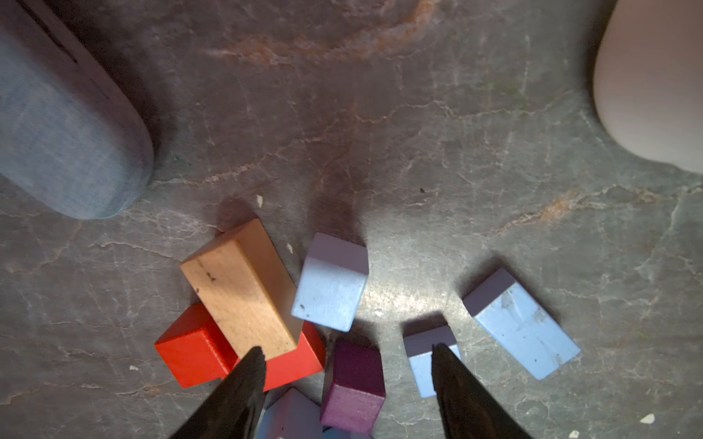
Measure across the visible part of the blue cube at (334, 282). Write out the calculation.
True size ≈ 2.9 cm
Opposite edges: (301, 272), (363, 292)
Size in the image = √((363 - 301)² + (292 - 272)²) = 65 px
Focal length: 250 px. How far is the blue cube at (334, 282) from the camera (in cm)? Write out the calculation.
Distance from the camera = focal length · true size / size in the image = 250 · 2.9 / 65 = 11.2 cm
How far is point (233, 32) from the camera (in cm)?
10.9
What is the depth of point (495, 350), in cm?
15.5
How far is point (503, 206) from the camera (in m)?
0.129
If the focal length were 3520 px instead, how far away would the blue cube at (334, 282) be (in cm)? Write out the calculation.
Distance from the camera = focal length · true size / size in the image = 3520 · 2.9 / 65 = 157.0 cm
